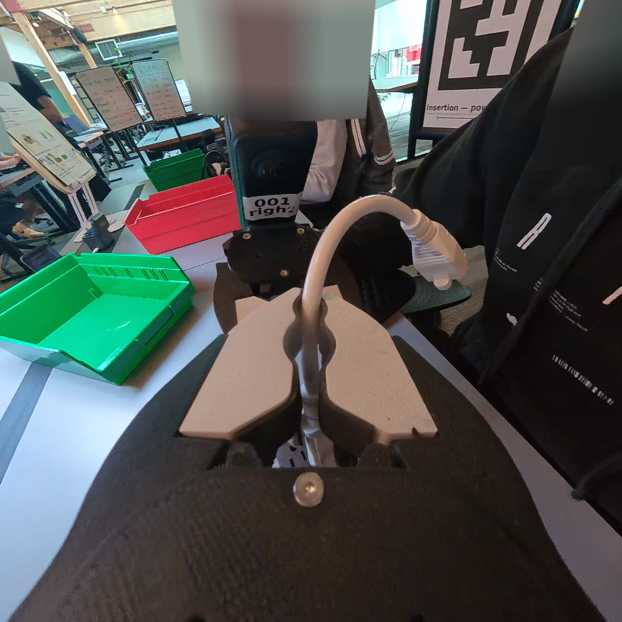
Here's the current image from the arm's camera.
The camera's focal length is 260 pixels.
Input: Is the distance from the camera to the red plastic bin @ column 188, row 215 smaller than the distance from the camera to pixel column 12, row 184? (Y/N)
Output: Y.
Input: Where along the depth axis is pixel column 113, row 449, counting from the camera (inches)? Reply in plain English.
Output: Around 2.4 inches.
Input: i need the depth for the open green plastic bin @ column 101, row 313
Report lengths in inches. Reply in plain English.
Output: Looks like 21.5 inches.
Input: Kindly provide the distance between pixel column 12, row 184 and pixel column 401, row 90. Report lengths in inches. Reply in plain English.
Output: Close to 146.2 inches.
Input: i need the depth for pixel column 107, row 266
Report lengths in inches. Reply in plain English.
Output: It's 20.9 inches away.
